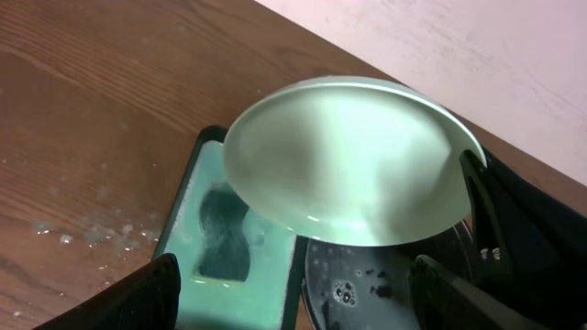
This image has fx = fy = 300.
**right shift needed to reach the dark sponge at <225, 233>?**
No.

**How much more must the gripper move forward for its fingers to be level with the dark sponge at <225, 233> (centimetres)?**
Roughly 25.7 centimetres.

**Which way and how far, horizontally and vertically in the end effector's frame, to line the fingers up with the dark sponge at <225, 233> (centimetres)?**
Left: 9.8 centimetres and down: 19.3 centimetres.

